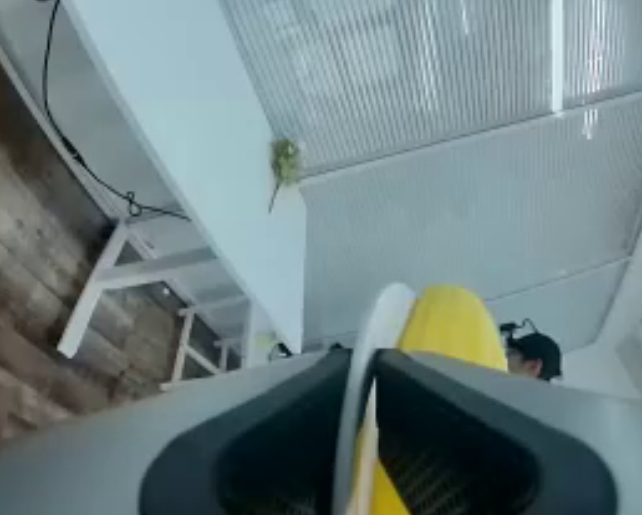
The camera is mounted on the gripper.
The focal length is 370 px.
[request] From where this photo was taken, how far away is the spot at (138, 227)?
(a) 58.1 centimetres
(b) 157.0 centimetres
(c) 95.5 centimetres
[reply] b
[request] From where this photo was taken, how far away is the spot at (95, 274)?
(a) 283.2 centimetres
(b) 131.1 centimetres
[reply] b
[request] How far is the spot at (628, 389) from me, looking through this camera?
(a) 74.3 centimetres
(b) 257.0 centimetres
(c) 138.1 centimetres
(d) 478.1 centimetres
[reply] b
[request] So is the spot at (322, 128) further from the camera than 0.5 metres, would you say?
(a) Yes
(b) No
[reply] a
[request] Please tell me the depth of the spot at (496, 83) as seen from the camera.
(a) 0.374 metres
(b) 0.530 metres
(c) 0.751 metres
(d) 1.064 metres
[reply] d
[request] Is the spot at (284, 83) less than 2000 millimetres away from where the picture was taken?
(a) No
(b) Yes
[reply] b
